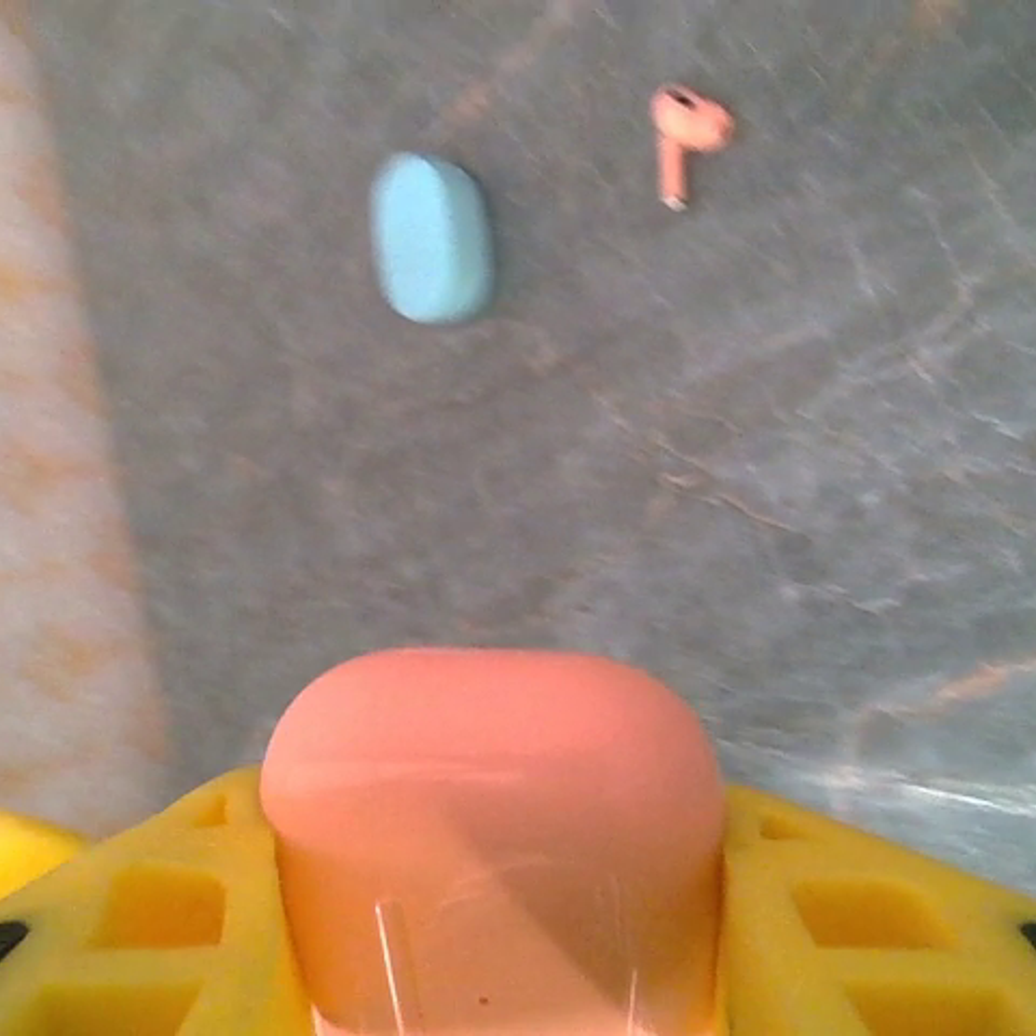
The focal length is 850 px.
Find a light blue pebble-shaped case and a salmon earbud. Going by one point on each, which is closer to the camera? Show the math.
Light blue pebble-shaped case: at (430, 221), depth ≈ 30.4 cm
Salmon earbud: at (693, 124), depth ≈ 24.6 cm
Depths: 24.6 < 30.4
Answer: salmon earbud
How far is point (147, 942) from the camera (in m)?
0.067
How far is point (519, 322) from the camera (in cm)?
31.6
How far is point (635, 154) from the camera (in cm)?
27.2
